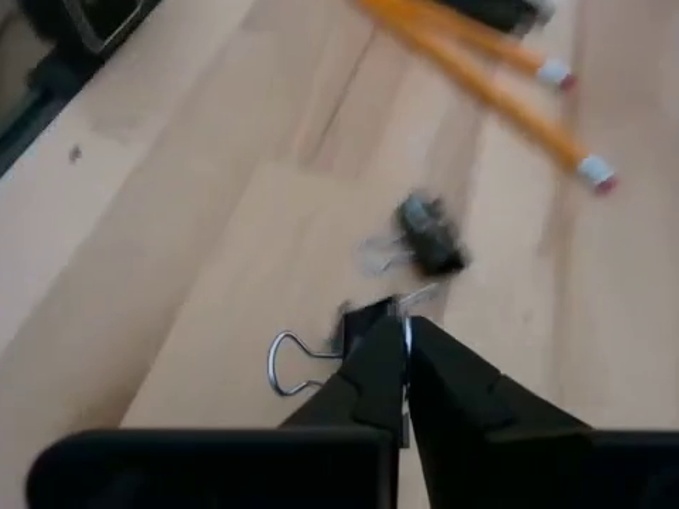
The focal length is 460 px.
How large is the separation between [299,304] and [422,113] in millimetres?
116

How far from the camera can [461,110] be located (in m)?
0.23

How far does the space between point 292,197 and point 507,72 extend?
0.466 feet

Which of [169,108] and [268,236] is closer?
[268,236]

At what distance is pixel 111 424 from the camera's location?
147 mm

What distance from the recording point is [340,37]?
242 mm

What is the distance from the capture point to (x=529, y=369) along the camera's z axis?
169 millimetres

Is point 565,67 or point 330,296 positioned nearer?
point 330,296

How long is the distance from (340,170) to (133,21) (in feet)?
0.41

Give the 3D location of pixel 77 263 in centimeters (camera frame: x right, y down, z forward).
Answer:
(-9.6, 0.3, 17.0)

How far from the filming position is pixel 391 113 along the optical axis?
0.22m

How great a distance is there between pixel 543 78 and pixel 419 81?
7.2 cm

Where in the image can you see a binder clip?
(361, 328)

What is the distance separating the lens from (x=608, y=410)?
0.17 metres

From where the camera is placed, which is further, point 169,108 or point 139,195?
point 169,108

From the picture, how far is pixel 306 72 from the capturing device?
22.7cm

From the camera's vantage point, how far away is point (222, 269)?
17.5 cm

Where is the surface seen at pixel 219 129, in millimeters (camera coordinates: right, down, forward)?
(-53, -55, 205)
